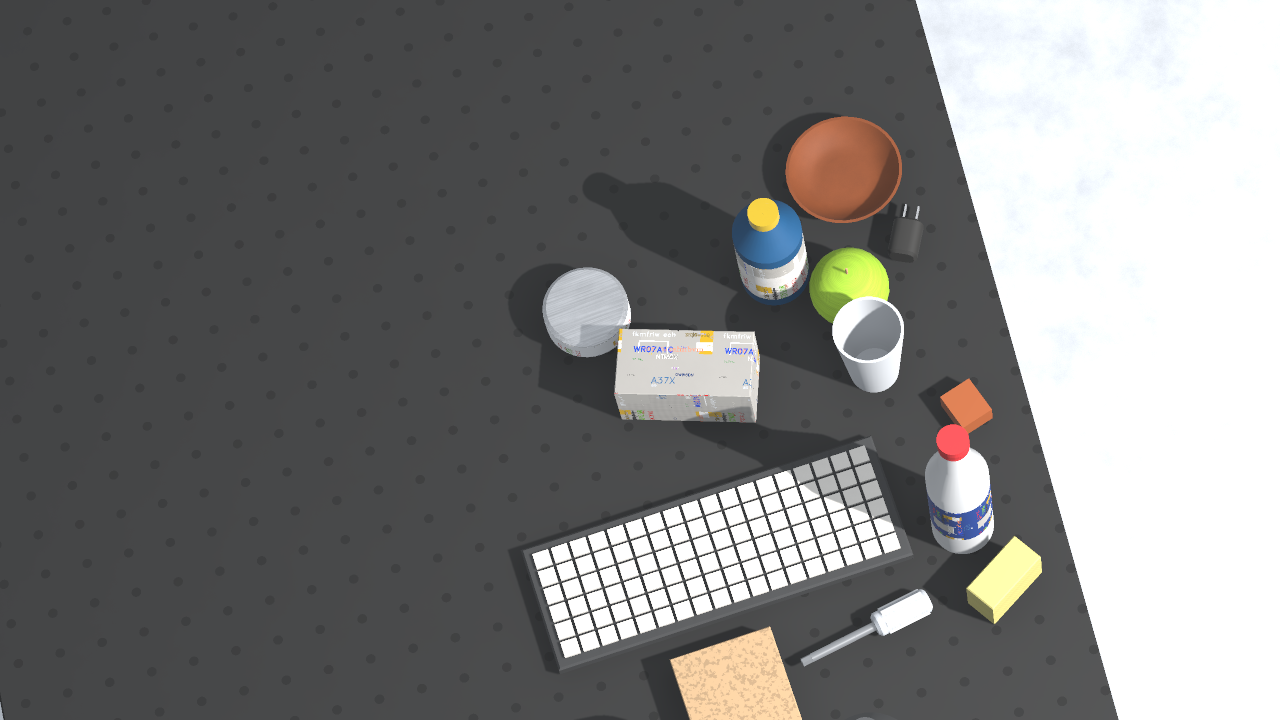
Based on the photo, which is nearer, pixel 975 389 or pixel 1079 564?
pixel 975 389

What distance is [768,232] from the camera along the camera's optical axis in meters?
4.35

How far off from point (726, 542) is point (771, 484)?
2.87 inches

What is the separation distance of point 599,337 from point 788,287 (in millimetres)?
192

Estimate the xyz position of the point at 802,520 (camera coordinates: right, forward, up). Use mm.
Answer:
(157, 4359, -155)

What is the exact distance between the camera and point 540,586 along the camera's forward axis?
14.322 feet

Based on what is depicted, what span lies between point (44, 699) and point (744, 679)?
686 mm

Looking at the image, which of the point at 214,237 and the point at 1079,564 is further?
the point at 1079,564

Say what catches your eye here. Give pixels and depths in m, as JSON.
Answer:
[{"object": "screwdriver", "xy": [882, 622], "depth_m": 4.304}, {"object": "can", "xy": [586, 312], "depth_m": 4.444}]

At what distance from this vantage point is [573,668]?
433.9cm

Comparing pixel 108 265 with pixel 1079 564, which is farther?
pixel 1079 564

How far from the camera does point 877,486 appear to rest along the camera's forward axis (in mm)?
4364

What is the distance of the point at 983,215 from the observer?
5.24 metres

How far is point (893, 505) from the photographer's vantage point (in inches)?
171.56

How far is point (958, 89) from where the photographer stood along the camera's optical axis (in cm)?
530.8

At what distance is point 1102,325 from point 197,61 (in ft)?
3.79

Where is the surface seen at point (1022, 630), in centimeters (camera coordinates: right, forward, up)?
(36.5, 431.2, -25.8)

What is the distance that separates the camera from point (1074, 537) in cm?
508.6
